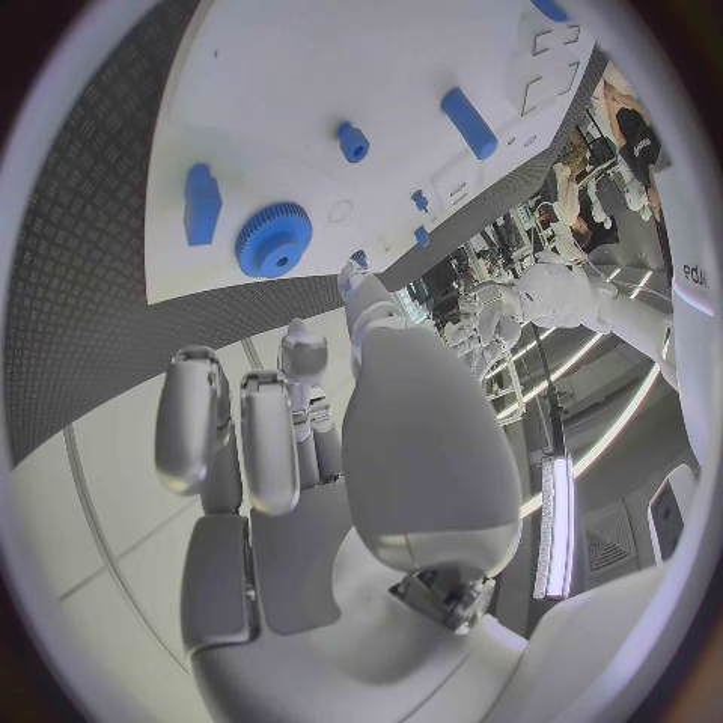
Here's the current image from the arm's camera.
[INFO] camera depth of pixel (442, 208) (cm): 25.1
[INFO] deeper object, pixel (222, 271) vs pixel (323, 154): pixel (222, 271)
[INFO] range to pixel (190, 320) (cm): 16.4
